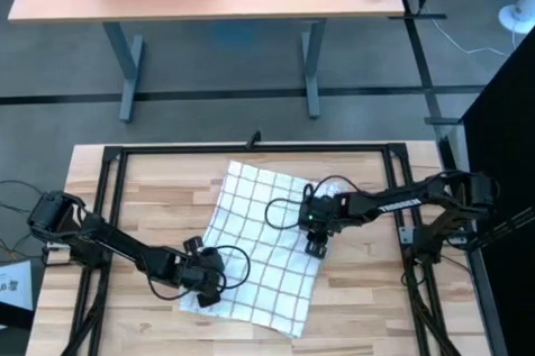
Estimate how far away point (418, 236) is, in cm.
89.7
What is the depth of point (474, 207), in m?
0.67
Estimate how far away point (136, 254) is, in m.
0.75
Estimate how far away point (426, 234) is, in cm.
88.0
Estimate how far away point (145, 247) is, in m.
0.77
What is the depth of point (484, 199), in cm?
66.3
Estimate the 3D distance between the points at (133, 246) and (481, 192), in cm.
69.0
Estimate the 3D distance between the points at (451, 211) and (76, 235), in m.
0.71
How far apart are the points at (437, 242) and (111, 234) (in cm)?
74.9
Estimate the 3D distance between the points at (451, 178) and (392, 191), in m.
0.11
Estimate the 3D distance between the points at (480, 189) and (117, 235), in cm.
70.6
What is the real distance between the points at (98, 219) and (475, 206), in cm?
71.7
